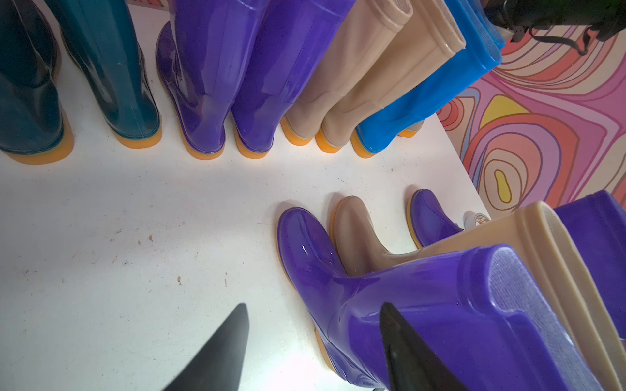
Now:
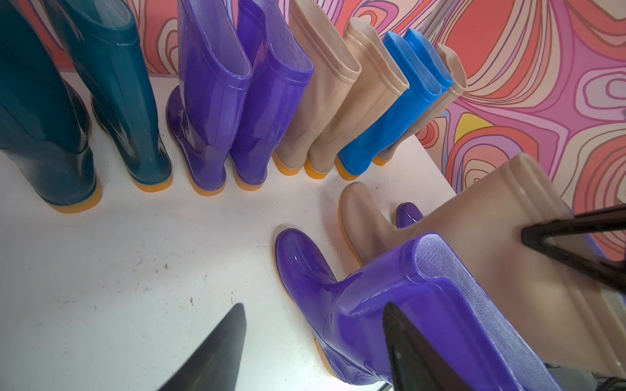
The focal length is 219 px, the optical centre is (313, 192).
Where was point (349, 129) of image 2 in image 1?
[376, 96]
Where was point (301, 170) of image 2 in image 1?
[312, 141]
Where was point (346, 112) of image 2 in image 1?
[376, 75]
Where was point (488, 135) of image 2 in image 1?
[521, 123]
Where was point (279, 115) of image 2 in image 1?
[299, 64]
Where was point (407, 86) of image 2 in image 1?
[463, 45]
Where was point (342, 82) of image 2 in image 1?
[384, 27]
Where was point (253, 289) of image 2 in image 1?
[251, 272]
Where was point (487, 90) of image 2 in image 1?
[530, 70]
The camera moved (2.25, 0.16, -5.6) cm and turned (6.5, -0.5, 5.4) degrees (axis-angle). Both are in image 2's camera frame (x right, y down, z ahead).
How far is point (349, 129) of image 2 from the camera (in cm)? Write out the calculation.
Same point in image 1: (376, 96)
Lens distortion: small, but non-square pixels can throw off triangulation
Estimated depth ≈ 40.9 cm
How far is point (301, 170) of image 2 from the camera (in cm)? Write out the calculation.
Same point in image 1: (312, 141)
Lens distortion: small
Without the rotation = (312, 141) rotated by (-6.5, 0.5, -5.4) degrees = (310, 167)
Shift in x = 310 − 301 = 9 px, too small to triangulate
Estimated depth ≈ 52.3 cm
